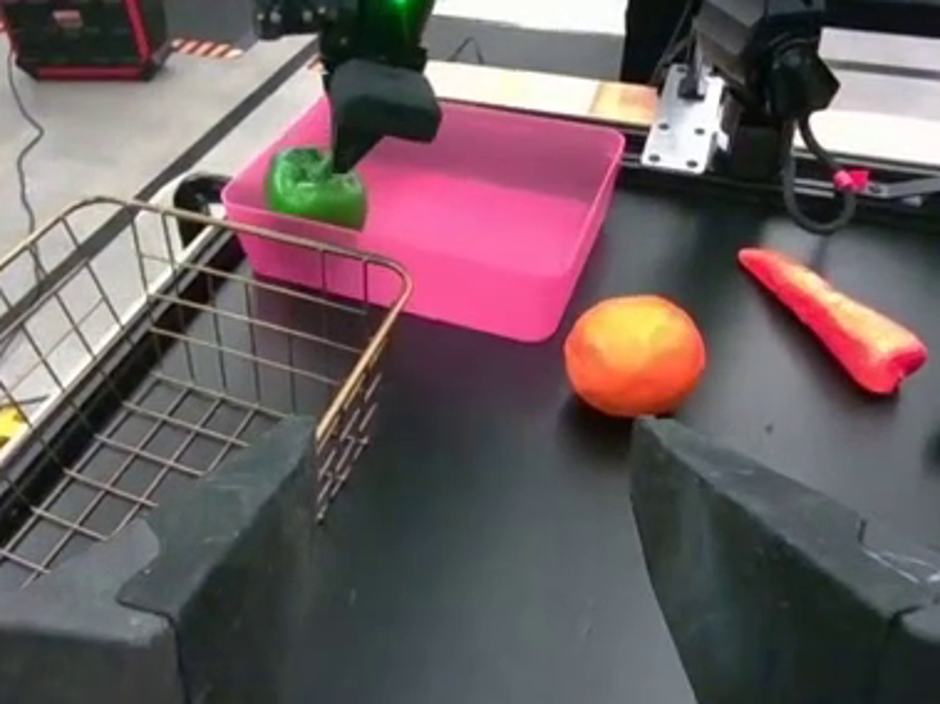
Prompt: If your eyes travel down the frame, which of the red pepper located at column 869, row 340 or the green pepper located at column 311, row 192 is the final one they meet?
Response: the red pepper

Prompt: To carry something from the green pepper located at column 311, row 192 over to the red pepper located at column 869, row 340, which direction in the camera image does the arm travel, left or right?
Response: right

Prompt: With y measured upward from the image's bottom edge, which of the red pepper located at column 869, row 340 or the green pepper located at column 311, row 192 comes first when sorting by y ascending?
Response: the red pepper

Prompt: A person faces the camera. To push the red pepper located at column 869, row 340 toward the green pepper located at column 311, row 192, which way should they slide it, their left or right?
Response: right

